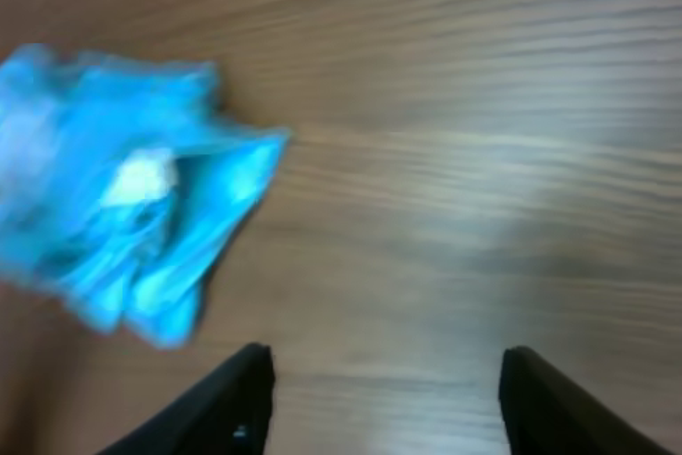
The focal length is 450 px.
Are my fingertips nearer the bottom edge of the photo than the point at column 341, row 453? No.
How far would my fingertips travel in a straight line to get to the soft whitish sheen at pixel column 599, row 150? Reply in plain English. Distance is 0.225 m.
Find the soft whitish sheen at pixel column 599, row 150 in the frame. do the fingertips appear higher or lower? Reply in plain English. In the frame, the fingertips appear lower than the soft whitish sheen at pixel column 599, row 150.
